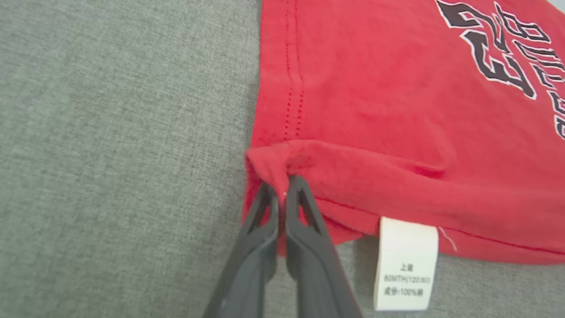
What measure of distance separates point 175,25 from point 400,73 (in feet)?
0.366

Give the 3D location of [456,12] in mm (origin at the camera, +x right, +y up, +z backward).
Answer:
(122, 103, -222)

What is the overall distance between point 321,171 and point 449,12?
0.581 ft

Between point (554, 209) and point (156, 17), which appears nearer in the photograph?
point (156, 17)

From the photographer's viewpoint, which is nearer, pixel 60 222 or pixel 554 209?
pixel 60 222

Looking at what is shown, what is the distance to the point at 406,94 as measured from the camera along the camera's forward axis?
16.0cm

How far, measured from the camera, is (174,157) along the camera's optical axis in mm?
109

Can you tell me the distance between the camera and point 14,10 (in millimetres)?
108

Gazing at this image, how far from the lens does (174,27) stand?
0.130 meters

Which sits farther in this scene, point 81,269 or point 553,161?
point 553,161

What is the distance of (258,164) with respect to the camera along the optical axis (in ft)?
0.337

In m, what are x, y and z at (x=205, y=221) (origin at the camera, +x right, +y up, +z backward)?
(-0.025, -0.020, -0.105)

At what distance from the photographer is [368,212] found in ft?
0.402

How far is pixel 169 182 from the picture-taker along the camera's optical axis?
4.15 inches

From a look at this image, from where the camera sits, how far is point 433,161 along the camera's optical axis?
145 millimetres

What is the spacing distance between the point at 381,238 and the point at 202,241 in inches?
2.46

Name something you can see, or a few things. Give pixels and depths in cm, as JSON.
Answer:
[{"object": "white label", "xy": [406, 263], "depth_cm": 11.6}]

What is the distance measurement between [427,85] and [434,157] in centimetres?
4.5
